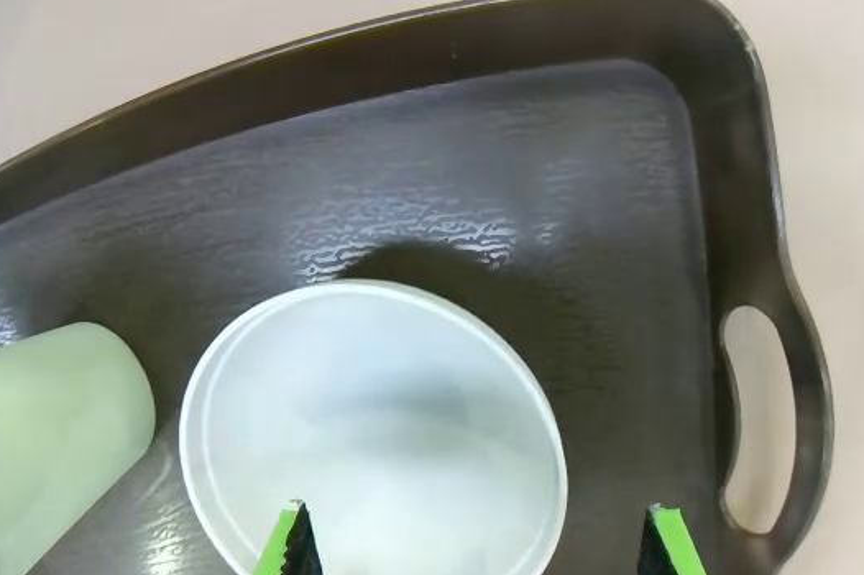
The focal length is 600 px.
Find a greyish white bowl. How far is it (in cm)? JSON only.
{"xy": [373, 459], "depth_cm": 21.3}
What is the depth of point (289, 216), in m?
0.195
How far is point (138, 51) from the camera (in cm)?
18.8
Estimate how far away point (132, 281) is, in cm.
21.1
